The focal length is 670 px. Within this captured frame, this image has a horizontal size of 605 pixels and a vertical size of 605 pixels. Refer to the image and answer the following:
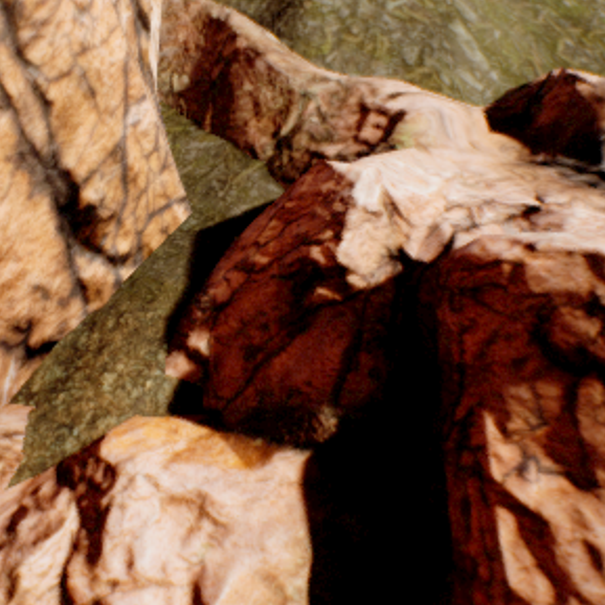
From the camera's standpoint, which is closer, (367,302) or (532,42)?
(367,302)

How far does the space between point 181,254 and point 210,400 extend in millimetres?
5203

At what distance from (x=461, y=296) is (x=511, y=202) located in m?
6.12

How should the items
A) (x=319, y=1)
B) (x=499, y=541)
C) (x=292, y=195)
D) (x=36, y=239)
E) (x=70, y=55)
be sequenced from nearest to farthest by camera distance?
(x=499, y=541), (x=70, y=55), (x=36, y=239), (x=292, y=195), (x=319, y=1)

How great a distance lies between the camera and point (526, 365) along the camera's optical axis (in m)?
13.0

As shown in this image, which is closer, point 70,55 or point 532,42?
point 70,55

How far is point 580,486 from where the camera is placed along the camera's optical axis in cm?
1236

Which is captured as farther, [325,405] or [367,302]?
[367,302]

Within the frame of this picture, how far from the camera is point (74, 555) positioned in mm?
12912

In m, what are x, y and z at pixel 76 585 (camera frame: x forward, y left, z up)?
(12.54, 4.30, -5.23)

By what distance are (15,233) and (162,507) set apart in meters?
6.62

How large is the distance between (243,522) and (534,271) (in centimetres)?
728

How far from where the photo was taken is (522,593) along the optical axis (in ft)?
39.1

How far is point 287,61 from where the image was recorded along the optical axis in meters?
23.0

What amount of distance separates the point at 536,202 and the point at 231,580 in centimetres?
1215

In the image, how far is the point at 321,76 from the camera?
74.4 feet

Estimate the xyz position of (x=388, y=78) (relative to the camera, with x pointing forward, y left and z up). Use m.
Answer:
(24.39, -2.92, 8.17)

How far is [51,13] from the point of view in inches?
495

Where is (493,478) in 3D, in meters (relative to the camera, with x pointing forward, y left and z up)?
(12.56, -3.07, -2.91)

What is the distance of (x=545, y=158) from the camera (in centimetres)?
2184

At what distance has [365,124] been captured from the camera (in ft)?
69.6

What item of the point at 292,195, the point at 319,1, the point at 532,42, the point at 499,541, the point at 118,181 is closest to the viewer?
the point at 499,541

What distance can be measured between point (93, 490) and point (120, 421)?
2207mm
